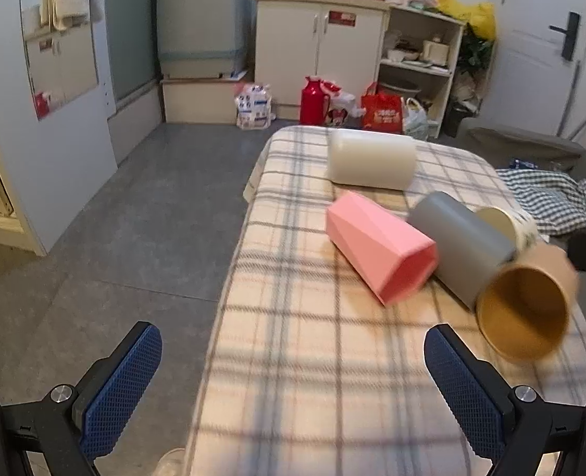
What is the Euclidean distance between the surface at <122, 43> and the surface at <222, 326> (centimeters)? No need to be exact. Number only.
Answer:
161
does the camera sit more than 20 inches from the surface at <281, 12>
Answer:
yes
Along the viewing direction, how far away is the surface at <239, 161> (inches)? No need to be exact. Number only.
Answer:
57
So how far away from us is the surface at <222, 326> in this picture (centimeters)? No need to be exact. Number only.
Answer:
24
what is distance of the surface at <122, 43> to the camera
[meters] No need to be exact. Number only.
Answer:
1.20
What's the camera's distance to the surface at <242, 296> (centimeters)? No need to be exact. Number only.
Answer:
26
